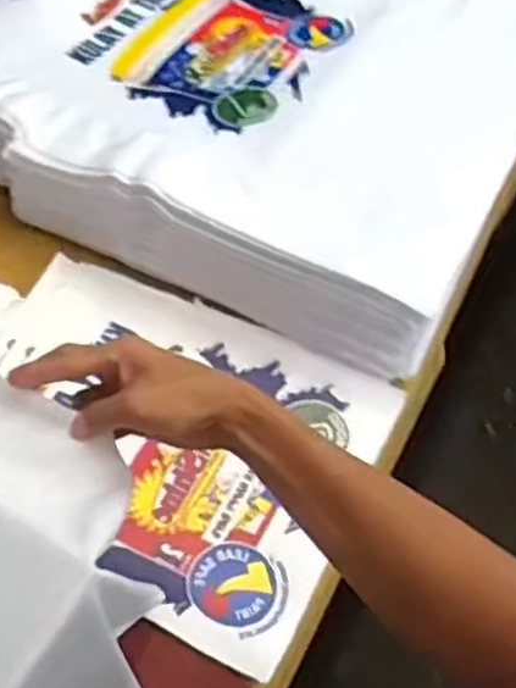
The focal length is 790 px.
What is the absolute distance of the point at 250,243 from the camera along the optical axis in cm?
78.0

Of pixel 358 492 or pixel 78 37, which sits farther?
pixel 78 37

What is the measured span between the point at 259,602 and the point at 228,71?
61.0 cm

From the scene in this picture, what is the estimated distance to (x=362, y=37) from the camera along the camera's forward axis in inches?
38.61

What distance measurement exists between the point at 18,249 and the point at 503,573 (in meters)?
0.667

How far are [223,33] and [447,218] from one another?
1.294 feet

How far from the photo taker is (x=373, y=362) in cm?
80.5

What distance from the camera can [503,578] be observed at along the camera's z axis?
41.9 cm

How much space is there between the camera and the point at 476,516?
161.2cm

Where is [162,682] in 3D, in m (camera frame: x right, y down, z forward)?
(-0.077, 0.270, 0.632)

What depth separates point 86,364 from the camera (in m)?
0.521

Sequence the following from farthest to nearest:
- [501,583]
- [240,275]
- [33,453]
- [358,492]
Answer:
[240,275]
[33,453]
[358,492]
[501,583]

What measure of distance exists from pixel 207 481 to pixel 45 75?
527 mm

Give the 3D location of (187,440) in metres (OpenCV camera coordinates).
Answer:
(-0.047, 0.064, 0.519)

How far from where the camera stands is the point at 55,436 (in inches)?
20.61

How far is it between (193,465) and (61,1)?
66.0cm

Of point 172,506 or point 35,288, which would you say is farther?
point 35,288

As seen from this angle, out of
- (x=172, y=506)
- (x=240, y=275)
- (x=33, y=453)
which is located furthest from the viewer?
(x=240, y=275)

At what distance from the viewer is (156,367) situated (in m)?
0.502

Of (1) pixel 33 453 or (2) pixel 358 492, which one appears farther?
(1) pixel 33 453

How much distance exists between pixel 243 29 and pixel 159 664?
763 millimetres

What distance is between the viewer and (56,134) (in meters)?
0.856

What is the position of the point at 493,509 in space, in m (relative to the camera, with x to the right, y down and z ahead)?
(0.456, 0.322, 1.598)
